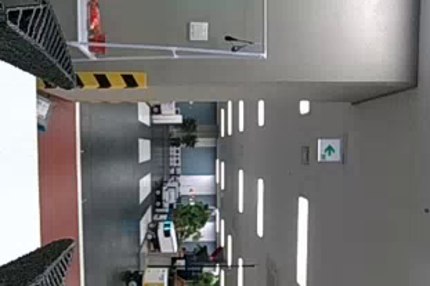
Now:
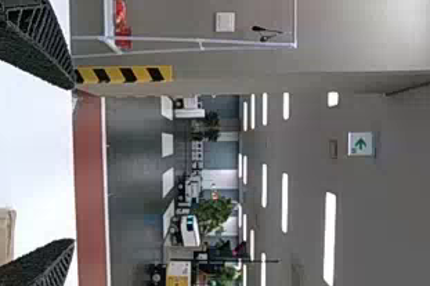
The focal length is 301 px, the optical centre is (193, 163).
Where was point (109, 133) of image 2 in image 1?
[84, 138]
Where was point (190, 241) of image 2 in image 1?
[167, 247]
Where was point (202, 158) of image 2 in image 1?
[180, 163]
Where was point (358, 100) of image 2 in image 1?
[328, 108]
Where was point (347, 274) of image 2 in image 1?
[319, 276]
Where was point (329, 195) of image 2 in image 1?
[302, 200]
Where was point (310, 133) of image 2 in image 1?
[284, 139]
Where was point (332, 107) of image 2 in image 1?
[304, 114]
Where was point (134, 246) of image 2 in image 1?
[110, 253]
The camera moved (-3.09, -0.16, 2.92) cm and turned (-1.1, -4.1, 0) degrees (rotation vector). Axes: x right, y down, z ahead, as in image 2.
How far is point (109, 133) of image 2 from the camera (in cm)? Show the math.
Same point in image 1: (84, 138)
Lens distortion: small
Corrected for the turn = (84, 138) rotated by (1.1, 4.1, 0) degrees = (108, 133)
Parallax in x = 108 - 109 = -1 px, too small to triangulate
Depth by eye ≈ 324.7 cm
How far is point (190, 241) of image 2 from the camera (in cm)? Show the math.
Same point in image 1: (167, 247)
Lens distortion: small
Corrected for the turn = (167, 247) rotated by (1.1, 4.1, 0) degrees = (189, 241)
Parallax in x = 189 - 190 = -1 px, too small to triangulate
Depth by eye ≈ 713.9 cm
